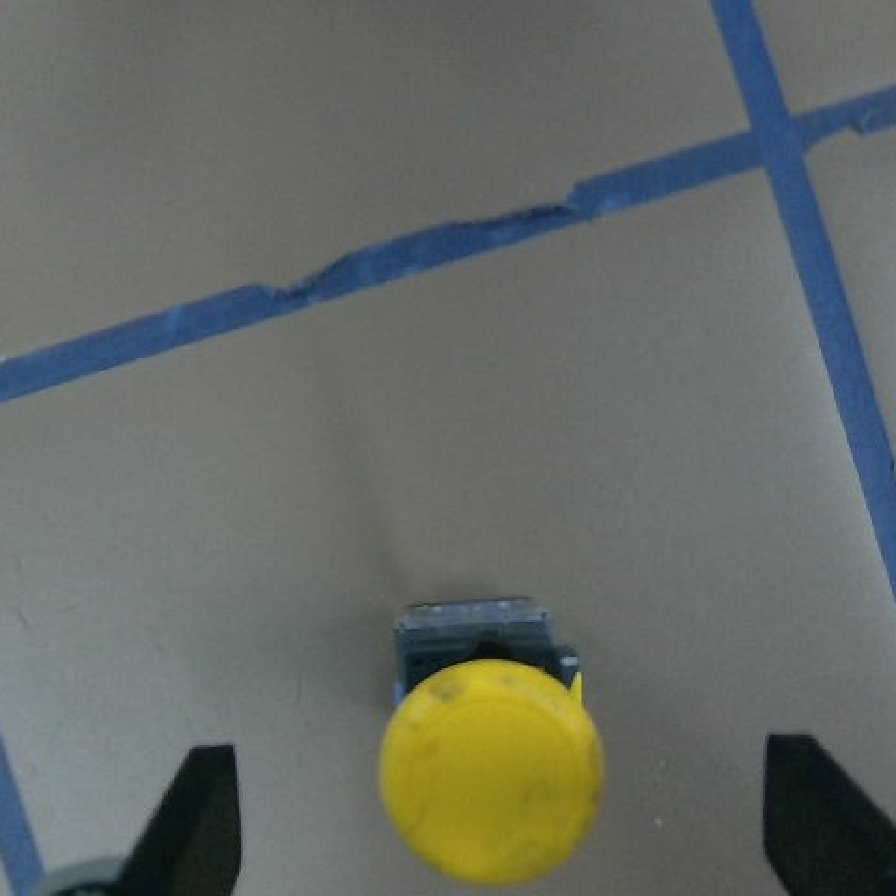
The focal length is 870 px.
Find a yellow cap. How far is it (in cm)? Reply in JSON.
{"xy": [491, 751], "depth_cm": 14.3}
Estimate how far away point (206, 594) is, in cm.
22.1
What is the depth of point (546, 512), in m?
0.22
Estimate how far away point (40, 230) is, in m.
0.22
